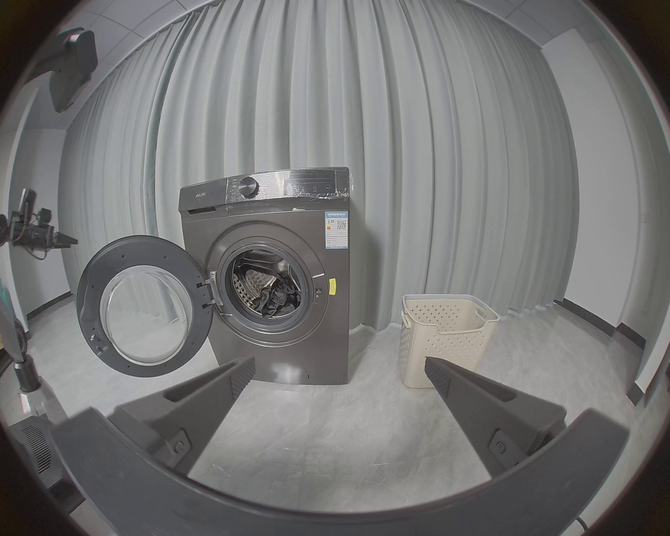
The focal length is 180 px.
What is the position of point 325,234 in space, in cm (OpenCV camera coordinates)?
(-3.0, -9.7, 52.3)

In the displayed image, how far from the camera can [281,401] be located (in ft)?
2.025

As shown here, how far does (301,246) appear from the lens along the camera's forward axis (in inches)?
21.29

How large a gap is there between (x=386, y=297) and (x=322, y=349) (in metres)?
0.570

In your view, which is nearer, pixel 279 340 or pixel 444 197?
pixel 279 340

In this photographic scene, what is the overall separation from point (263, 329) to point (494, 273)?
1403mm

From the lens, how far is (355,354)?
2.985ft

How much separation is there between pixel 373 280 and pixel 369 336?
343 mm

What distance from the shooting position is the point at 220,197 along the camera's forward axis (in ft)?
1.585

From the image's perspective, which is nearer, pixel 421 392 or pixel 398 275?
pixel 421 392

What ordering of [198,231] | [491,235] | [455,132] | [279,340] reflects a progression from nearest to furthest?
1. [198,231]
2. [279,340]
3. [455,132]
4. [491,235]

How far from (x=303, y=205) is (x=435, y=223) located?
78.2 cm

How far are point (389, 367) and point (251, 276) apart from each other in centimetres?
83.1

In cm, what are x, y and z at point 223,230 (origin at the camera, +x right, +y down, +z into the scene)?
(-35.8, -11.9, 51.7)

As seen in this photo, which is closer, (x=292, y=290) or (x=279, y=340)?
(x=279, y=340)

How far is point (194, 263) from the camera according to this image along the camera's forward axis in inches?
19.55

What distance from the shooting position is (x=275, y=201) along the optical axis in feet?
1.611

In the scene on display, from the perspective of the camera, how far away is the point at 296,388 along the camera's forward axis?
686 mm

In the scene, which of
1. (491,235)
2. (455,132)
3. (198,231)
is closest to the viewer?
(198,231)

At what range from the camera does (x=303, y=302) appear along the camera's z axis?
0.589 metres

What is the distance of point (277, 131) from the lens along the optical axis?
0.815 m

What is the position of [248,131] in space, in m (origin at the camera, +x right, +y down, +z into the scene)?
(-0.494, -0.779, 0.819)

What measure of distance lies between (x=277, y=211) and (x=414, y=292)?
2.946 feet
